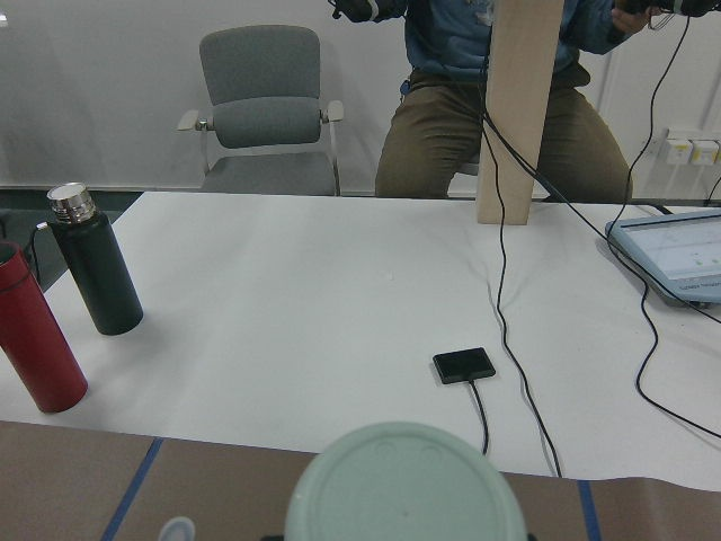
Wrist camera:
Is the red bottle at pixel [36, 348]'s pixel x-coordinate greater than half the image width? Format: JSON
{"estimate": "no"}
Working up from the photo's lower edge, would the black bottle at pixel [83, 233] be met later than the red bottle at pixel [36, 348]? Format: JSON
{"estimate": "yes"}
